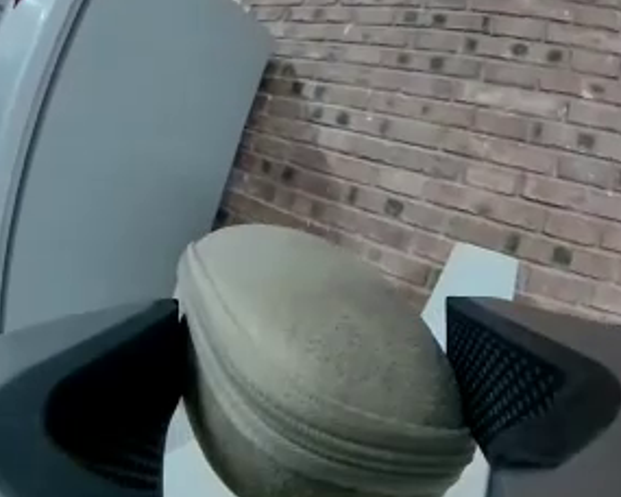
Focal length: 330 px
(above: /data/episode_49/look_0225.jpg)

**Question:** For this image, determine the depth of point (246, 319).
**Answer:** About 8cm

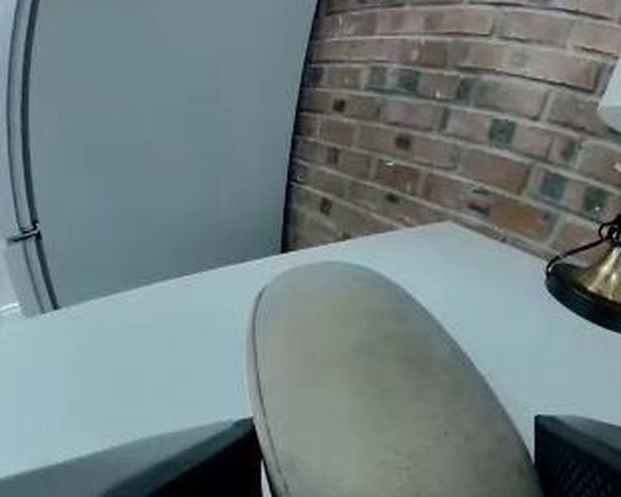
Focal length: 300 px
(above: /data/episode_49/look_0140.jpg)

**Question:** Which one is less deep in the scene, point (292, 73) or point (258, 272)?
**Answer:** Point (258, 272)

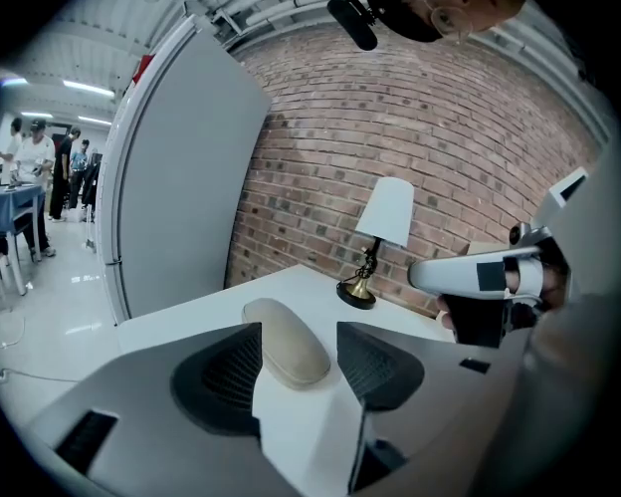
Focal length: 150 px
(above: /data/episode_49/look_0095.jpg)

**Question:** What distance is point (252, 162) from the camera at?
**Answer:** About 72cm

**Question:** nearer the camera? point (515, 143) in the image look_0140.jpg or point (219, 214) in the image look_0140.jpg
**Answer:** Point (515, 143) in the image look_0140.jpg

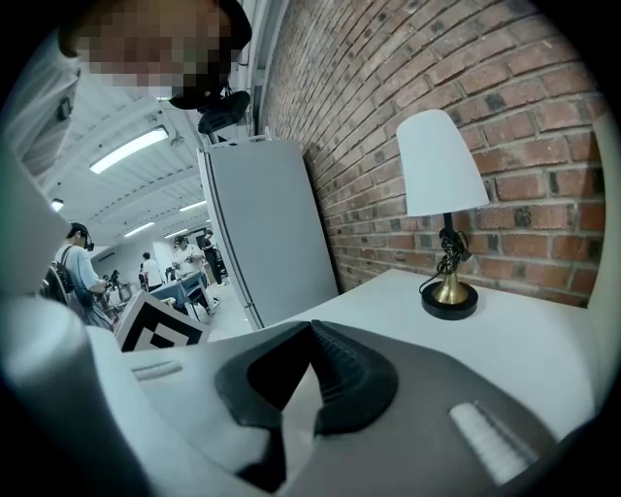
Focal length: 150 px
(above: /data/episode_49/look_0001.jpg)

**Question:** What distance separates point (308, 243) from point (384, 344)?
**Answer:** About 74cm

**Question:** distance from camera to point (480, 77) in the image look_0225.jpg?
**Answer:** About 61cm

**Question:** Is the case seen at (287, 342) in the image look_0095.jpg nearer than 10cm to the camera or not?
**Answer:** No

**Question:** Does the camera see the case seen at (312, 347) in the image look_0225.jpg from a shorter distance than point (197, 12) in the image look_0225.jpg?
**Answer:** Yes

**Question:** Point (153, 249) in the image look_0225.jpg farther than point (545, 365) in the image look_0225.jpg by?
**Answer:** About 69cm

